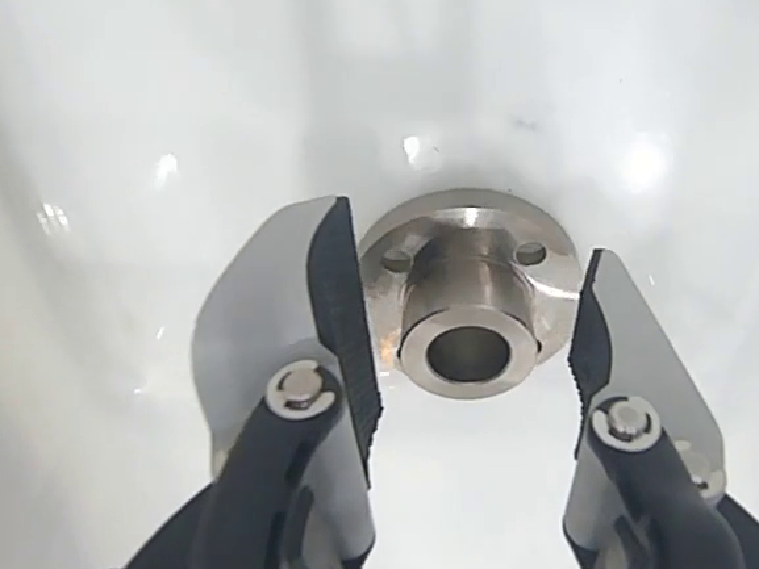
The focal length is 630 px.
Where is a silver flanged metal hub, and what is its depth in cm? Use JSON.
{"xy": [466, 301], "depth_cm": 12.8}
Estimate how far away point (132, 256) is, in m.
0.146
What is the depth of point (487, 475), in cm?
20.8
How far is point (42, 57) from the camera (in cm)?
11.6
